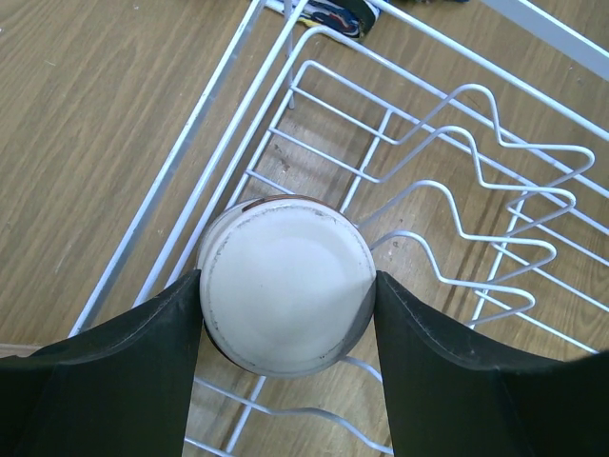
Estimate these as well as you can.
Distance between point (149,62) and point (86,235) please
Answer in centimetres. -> 11.6 cm
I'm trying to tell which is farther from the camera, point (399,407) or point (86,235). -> Point (86,235)
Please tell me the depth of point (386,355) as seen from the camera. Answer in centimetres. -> 11.8 cm
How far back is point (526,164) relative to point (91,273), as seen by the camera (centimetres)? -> 5.7 cm
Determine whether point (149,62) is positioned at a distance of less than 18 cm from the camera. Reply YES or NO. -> NO
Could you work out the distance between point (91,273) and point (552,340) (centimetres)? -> 32.0 cm
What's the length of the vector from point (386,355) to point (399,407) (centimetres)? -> 1.7 cm
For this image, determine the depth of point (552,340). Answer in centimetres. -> 27.3 cm
